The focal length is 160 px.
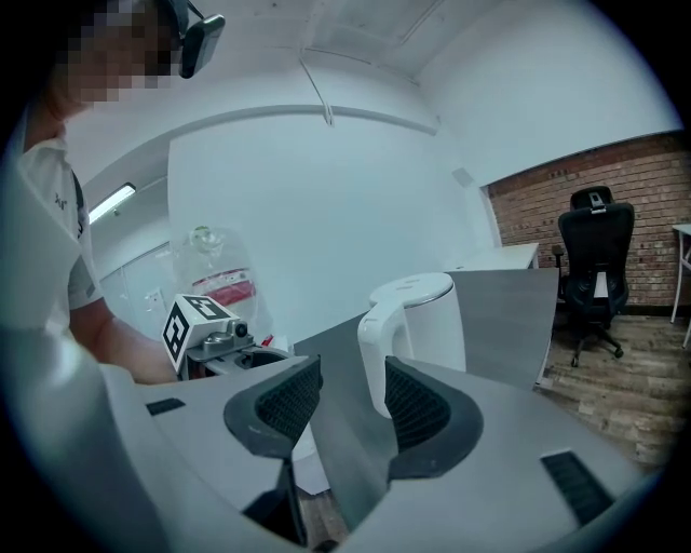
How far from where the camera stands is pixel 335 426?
0.918ft

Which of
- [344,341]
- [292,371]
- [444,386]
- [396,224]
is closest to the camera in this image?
[444,386]

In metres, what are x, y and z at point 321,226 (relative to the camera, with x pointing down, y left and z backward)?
(-0.263, 0.139, -0.852)

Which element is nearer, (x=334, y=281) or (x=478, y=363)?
(x=478, y=363)

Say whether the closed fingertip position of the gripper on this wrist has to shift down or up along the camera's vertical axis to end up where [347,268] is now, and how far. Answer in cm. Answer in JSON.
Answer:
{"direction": "up", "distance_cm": 9.0}

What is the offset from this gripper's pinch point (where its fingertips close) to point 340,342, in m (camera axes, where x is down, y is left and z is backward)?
(0.237, 0.020, -0.560)

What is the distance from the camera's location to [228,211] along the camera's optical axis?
668 mm

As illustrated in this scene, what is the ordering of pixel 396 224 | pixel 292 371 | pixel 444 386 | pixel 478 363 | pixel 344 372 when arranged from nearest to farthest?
pixel 444 386
pixel 292 371
pixel 478 363
pixel 344 372
pixel 396 224

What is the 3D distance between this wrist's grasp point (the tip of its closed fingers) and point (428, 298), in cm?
13.3

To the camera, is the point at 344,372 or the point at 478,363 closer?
the point at 478,363

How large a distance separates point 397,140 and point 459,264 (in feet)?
3.87

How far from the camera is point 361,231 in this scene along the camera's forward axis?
94.0cm

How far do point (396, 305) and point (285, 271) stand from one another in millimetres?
696

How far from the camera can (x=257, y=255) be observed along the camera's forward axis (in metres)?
0.72

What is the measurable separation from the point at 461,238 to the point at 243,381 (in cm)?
175.1

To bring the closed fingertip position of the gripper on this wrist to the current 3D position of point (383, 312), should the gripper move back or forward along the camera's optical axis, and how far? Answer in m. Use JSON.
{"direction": "forward", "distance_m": 0.071}

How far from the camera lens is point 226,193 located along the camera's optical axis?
661 millimetres

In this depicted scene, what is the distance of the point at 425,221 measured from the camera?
1.15 m

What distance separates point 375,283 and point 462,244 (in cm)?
104.7

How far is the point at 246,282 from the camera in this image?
49.1 cm

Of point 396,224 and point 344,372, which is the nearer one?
point 344,372

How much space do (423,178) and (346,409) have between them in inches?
61.16

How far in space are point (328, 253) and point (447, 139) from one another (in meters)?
1.85

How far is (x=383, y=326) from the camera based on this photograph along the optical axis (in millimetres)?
160

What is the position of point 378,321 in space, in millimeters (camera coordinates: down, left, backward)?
(48, -33, -165)

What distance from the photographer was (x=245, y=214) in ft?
2.30

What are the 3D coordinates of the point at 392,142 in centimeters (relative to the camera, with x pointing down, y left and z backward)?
(-107.2, -36.6, -107.4)
